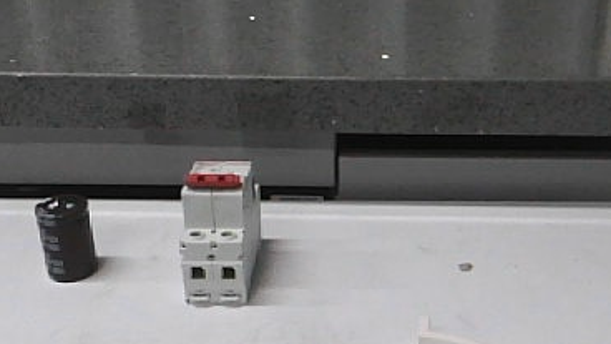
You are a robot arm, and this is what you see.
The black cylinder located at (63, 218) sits 18.8 in from the camera.
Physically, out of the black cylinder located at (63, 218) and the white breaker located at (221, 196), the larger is the white breaker.
